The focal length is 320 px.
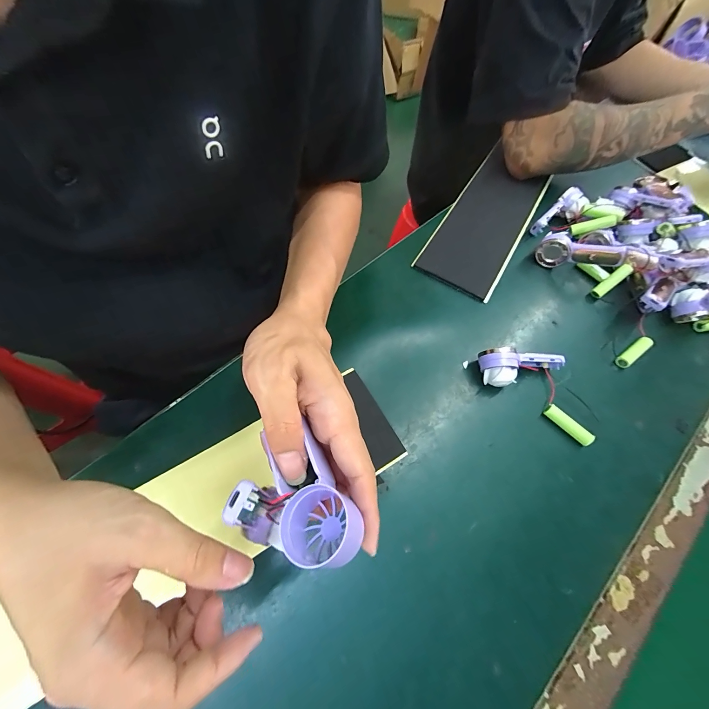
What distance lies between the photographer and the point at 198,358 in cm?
34.9

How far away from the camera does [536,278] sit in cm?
43.0

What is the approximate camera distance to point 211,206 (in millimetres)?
251

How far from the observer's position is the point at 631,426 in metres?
0.343

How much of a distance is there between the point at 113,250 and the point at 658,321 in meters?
0.577

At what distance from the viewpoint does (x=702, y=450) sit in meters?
0.338

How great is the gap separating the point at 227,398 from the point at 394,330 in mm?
200

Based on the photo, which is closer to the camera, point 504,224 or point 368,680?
point 368,680

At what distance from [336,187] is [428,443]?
281 millimetres

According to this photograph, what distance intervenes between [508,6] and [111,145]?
48.7 cm

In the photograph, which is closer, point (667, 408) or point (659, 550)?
point (659, 550)

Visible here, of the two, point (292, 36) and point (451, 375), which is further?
point (451, 375)

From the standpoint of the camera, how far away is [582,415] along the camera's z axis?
34.2 cm

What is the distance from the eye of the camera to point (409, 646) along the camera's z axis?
0.855ft

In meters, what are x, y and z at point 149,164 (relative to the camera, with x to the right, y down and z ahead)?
(-0.130, -0.120, 0.202)

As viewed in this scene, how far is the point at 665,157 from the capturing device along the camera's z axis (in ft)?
2.085

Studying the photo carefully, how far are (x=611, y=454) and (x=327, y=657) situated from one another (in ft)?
1.068

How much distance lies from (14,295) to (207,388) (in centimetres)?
16.6

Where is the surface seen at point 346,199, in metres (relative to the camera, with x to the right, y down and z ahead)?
(-0.008, -0.167, 0.343)

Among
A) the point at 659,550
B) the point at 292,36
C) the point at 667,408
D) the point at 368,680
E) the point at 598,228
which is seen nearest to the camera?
the point at 292,36

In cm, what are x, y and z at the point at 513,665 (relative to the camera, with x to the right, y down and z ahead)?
(12.9, 25.2, 25.8)

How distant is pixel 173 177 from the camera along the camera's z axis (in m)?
0.217

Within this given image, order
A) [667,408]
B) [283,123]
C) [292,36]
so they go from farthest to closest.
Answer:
[667,408], [283,123], [292,36]
